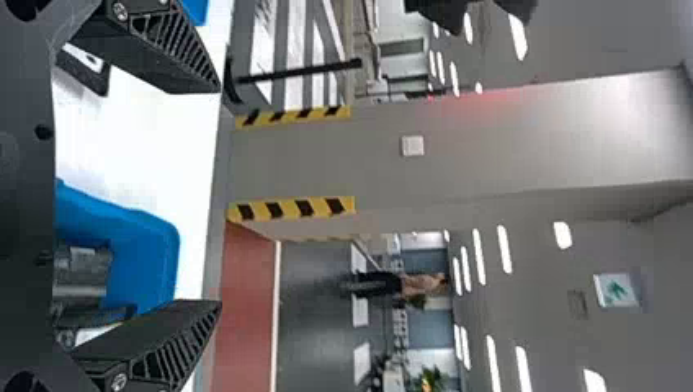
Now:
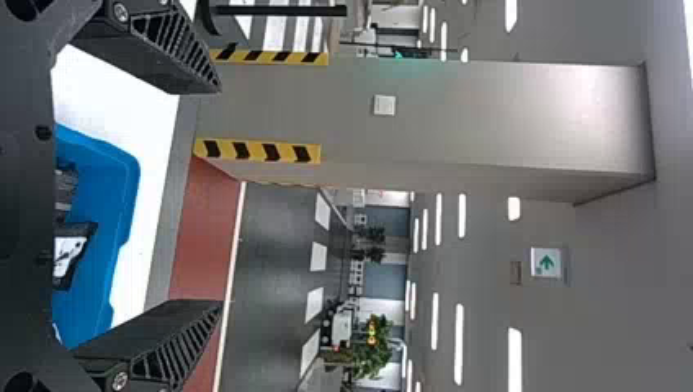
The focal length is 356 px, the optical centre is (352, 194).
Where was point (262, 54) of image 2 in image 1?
[285, 114]
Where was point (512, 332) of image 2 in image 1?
[590, 376]
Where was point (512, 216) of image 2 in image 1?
[563, 244]
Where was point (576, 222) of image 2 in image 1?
[640, 241]
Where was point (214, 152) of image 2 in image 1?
[248, 215]
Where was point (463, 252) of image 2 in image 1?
[512, 288]
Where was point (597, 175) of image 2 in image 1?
[657, 186]
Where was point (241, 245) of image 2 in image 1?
[281, 307]
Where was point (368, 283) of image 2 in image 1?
[414, 333]
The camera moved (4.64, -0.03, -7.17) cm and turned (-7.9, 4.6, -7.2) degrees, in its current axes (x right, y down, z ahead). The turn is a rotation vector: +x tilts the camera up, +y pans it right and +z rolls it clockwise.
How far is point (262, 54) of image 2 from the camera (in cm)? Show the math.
Same point in image 1: (285, 114)
Lens distortion: small
Corrected for the turn = (285, 114) rotated by (7.9, -4.6, 7.2) degrees = (266, 48)
Parallax in y = 48 - 54 = -6 px, too small to triangulate
Estimated depth ~ 231.2 cm
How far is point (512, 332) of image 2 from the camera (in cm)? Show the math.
Same point in image 1: (590, 376)
Lens distortion: small
Corrected for the turn = (590, 376) rotated by (7.9, -4.6, 7.2) degrees = (519, 335)
Parallax in x = 519 - 512 = 7 px, too small to triangulate
Estimated depth ~ 382.6 cm
